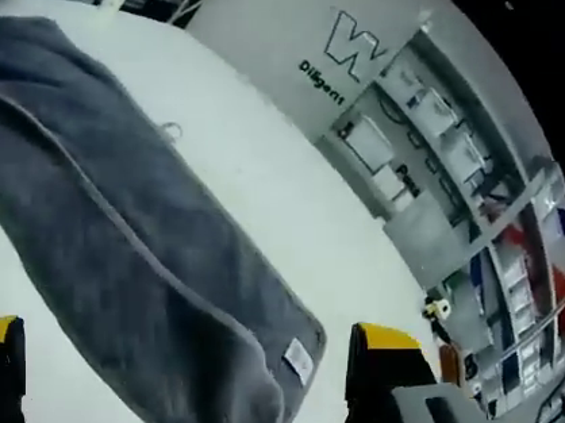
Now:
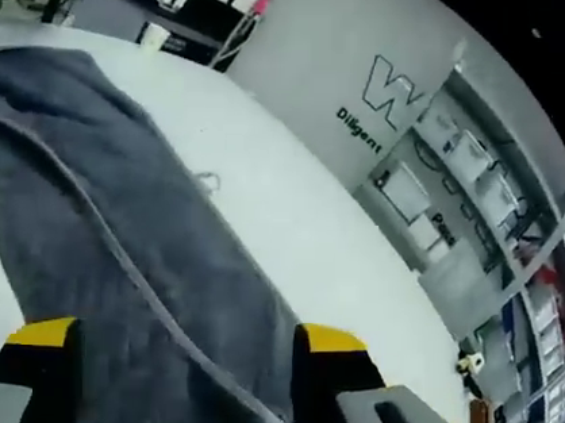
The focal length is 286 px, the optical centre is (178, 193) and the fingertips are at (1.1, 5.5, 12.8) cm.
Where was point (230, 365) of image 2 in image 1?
[203, 288]
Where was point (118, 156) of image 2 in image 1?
[88, 113]
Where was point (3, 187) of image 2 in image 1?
out of view
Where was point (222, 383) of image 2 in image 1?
[197, 303]
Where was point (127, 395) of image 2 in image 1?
[117, 318]
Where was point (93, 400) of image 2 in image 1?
[88, 326]
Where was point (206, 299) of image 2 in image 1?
[177, 234]
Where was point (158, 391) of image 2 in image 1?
[143, 313]
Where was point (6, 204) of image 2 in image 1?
out of view
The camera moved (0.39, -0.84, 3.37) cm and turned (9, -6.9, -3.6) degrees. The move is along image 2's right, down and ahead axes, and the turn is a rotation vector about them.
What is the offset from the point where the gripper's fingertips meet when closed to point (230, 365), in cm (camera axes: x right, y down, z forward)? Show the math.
In image 1: (203, 288)
Lens distortion: too large to triangulate
Depth ≈ 20.2 cm
Right of the camera ≈ 4.3 cm
Down from the camera ≈ 14.1 cm
Offset = (right, down, depth) − fingertips = (4.3, 14.1, 20.2) − (1.1, 5.5, 12.8) = (3.2, 8.6, 7.4) cm
Between the fingers? no
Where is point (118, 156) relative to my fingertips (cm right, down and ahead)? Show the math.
In image 1: (88, 113)
Lens distortion: too large to triangulate
Depth ≈ 32.7 cm
Right of the camera ≈ -7.0 cm
Down from the camera ≈ -4.4 cm
Offset = (right, down, depth) − fingertips = (-7.0, -4.4, 32.7) − (1.1, 5.5, 12.8) = (-8.1, -9.9, 19.9) cm
Between the fingers? no
